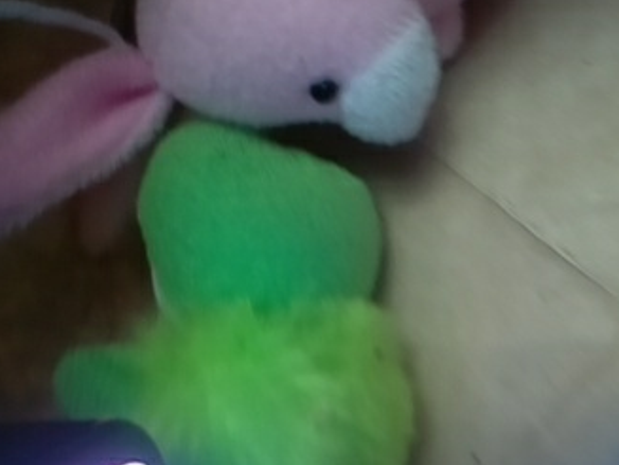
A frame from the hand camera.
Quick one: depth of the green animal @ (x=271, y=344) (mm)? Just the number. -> 84
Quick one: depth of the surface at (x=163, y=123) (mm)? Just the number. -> 91
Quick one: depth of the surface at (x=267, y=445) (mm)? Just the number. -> 79
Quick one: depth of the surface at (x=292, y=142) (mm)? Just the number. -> 101
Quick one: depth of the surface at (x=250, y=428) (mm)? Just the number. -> 79
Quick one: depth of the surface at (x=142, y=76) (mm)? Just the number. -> 89
